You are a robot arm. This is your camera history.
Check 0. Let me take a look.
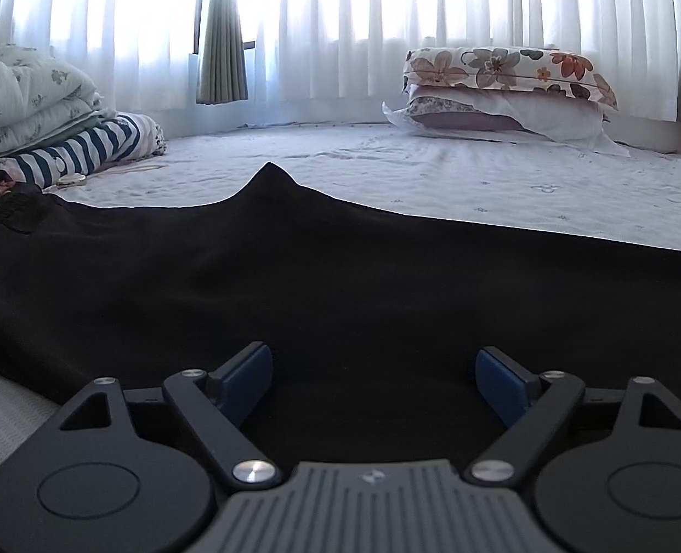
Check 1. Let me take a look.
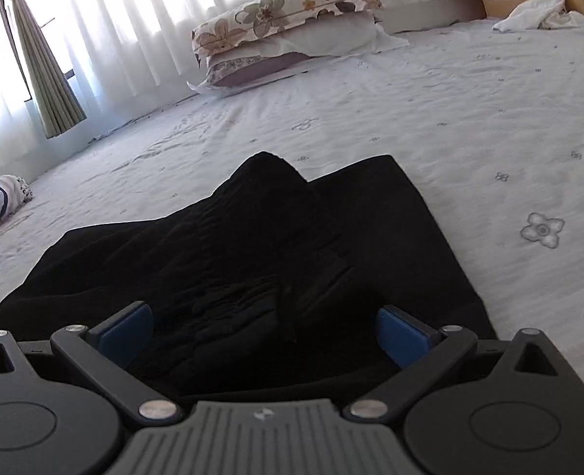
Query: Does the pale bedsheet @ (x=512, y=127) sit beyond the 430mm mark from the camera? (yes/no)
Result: no
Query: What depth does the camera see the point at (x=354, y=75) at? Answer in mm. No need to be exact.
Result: 823mm
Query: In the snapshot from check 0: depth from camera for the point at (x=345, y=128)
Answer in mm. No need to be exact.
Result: 1540mm
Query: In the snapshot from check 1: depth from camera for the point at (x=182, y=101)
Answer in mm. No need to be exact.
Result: 1723mm
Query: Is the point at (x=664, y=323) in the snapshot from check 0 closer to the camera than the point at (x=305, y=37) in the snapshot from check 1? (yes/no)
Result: yes
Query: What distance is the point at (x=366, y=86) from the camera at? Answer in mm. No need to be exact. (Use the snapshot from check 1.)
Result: 666mm
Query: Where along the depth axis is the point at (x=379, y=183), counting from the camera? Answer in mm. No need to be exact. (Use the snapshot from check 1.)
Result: 242mm
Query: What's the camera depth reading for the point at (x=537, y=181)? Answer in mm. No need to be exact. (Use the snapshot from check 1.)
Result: 224mm
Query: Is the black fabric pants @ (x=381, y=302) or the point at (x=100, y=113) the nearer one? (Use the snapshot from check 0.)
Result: the black fabric pants @ (x=381, y=302)
